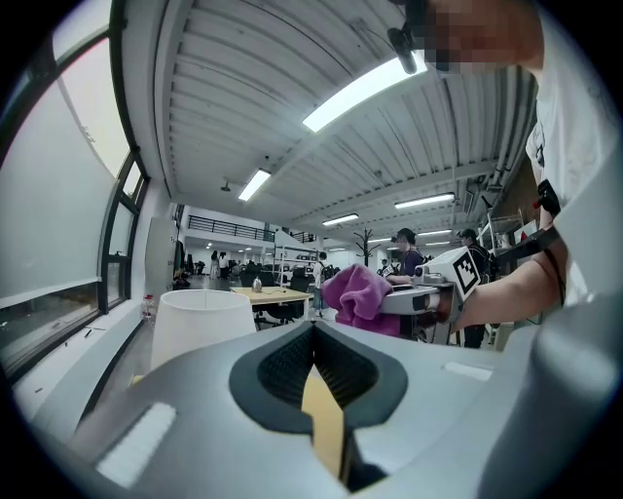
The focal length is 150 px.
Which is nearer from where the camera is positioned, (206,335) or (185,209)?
(206,335)

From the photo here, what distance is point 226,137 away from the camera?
1635mm

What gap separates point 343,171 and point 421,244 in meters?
4.47

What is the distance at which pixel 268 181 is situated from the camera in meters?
2.58

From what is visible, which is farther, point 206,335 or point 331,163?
point 331,163

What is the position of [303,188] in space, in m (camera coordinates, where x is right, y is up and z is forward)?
(-0.160, 1.337, 3.121)

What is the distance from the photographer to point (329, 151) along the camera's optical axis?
198.2 cm

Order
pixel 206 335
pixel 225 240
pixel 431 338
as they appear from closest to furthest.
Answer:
1. pixel 206 335
2. pixel 431 338
3. pixel 225 240

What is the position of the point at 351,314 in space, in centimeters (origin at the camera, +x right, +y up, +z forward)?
(5.8, -9.2, 19.2)

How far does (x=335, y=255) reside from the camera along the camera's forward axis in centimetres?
553.5

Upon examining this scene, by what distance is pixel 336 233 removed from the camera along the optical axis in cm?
491.4

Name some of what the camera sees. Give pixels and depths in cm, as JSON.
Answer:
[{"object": "shade", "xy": [203, 325], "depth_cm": 14.5}]

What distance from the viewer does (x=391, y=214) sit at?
4.17 metres

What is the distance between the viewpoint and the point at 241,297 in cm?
25.0

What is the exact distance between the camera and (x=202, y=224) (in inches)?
198.74

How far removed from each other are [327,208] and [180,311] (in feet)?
13.51

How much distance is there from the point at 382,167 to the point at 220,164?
2.84 metres

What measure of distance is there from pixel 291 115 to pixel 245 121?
23.15 inches
